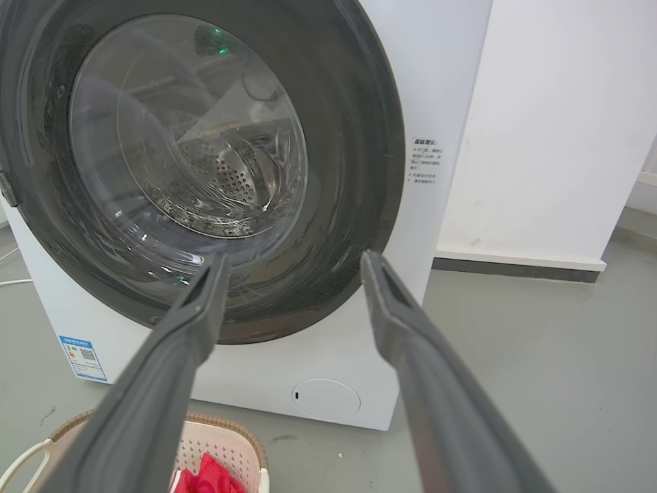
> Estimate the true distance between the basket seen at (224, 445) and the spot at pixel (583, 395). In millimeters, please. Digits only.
704
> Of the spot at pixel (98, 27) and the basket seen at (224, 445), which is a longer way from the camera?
basket seen at (224, 445)
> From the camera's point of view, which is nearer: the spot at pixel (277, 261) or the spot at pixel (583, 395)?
spot at pixel (277, 261)
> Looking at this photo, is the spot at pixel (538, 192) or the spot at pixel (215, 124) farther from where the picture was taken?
spot at pixel (538, 192)
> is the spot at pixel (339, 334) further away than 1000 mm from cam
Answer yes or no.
No
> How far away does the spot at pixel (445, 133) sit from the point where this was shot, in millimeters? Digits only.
354
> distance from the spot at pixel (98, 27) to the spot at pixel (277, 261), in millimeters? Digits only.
321
